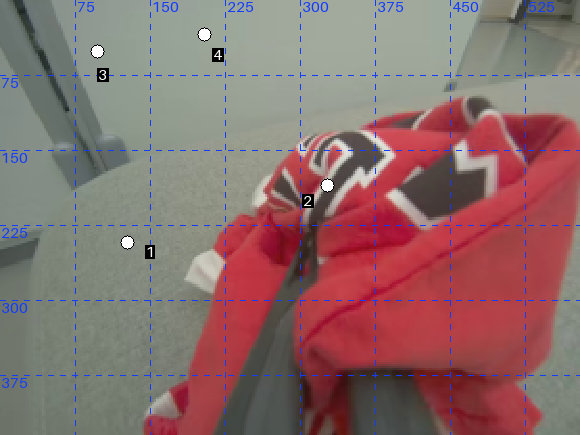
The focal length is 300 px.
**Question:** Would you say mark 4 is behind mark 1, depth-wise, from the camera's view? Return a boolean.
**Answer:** true

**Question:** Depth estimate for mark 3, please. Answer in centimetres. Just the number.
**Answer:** 47

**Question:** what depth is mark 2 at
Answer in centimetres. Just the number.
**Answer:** 9

